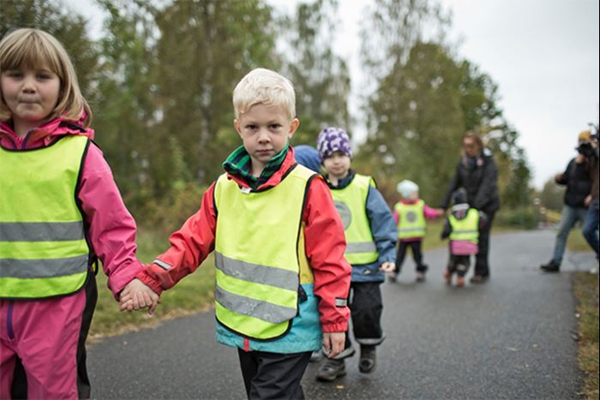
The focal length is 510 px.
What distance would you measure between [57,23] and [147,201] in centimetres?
1255

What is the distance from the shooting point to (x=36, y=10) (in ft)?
17.7

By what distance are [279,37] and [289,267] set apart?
1133 inches

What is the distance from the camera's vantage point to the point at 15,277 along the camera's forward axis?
84.7 inches

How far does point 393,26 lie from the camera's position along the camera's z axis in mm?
28312

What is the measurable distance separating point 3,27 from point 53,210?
3831mm

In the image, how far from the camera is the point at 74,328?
7.28 ft

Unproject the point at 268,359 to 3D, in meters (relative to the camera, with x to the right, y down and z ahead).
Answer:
(-0.14, 0.73, 2.36)

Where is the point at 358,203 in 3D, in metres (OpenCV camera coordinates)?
(0.45, 0.03, 3.92)

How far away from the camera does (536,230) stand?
3169 centimetres

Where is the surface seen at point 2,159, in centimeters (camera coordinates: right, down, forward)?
(-127, -17, 219)

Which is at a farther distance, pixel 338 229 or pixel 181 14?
pixel 181 14

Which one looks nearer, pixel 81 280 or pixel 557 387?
pixel 81 280

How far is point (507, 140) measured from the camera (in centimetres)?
5184

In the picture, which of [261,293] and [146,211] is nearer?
[261,293]

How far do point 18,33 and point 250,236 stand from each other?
4.48ft

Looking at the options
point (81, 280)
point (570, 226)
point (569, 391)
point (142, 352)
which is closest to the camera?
point (81, 280)

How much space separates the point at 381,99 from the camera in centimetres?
2881

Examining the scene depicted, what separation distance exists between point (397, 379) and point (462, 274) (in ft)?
15.2

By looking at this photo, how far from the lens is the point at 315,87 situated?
1180 inches

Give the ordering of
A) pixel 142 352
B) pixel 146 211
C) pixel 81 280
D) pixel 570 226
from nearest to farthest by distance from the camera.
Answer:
pixel 81 280
pixel 142 352
pixel 570 226
pixel 146 211

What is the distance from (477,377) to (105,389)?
2773mm

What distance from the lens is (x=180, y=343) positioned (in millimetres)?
4828
